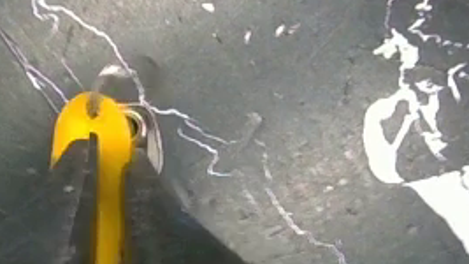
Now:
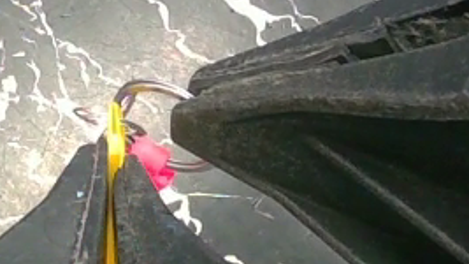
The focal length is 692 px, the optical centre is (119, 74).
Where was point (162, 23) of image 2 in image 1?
out of view
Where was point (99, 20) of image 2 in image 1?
out of view
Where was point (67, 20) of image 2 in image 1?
out of view
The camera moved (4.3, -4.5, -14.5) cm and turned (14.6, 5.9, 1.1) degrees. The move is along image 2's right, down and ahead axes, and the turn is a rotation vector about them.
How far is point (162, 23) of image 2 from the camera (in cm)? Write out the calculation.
In image 1: out of view, so can't triangulate
Depth ≈ 34.1 cm
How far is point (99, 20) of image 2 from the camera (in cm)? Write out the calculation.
In image 1: out of view, so can't triangulate
Depth ≈ 33.8 cm
